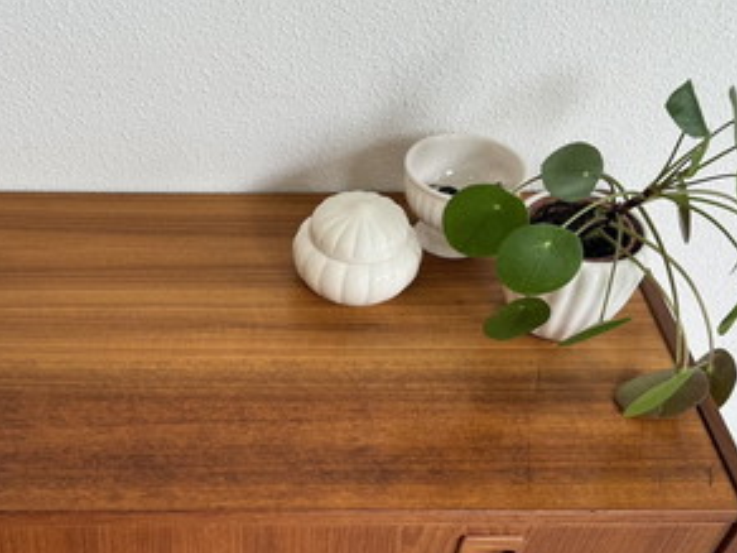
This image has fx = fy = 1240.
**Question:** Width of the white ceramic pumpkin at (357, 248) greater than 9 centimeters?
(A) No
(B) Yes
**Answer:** (B)

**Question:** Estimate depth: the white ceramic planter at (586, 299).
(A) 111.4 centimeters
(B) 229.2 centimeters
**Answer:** (A)

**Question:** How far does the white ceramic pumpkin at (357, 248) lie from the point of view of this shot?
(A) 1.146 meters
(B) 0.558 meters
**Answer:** (A)

